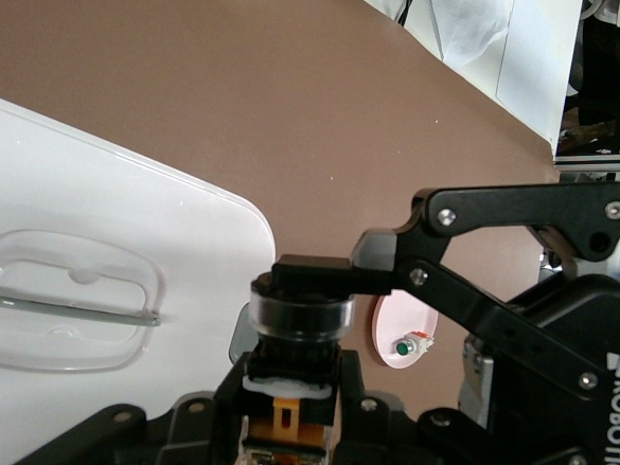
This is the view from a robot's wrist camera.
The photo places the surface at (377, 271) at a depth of 13.8 centimetres.
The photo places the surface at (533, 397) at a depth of 12.6 centimetres.
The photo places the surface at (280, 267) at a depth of 13.6 centimetres.
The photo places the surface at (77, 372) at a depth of 30.6 centimetres.
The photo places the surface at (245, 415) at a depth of 13.3 centimetres.
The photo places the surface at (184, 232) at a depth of 33.9 centimetres.
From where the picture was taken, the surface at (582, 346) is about 12.7 centimetres away.
